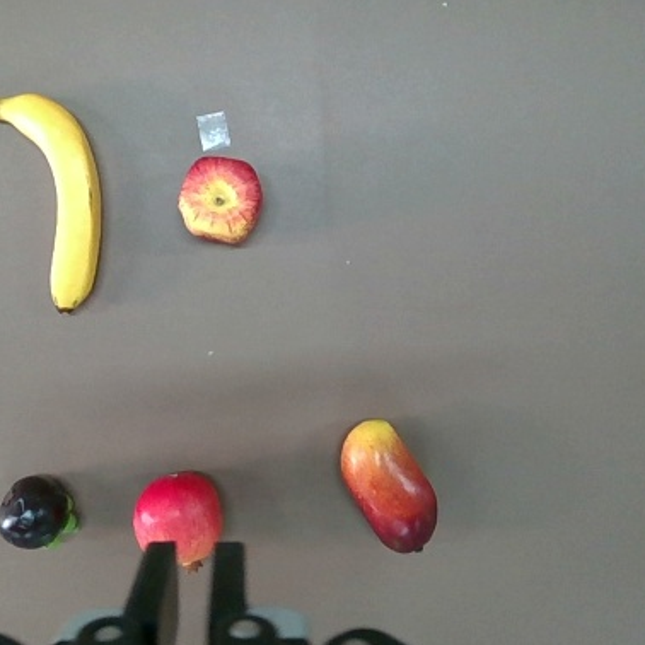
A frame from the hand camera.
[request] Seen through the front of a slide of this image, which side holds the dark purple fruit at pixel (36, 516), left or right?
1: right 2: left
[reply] 2
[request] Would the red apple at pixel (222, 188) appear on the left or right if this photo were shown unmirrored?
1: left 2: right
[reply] 1
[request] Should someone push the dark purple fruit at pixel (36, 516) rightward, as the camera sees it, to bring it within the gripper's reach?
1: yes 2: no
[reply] 1
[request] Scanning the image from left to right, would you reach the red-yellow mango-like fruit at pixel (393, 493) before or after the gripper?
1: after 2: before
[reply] 1
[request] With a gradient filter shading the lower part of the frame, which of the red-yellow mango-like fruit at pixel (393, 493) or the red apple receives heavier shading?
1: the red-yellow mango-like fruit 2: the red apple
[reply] 1
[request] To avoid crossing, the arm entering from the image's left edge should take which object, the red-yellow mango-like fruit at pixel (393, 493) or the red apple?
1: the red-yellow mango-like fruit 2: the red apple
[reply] 2
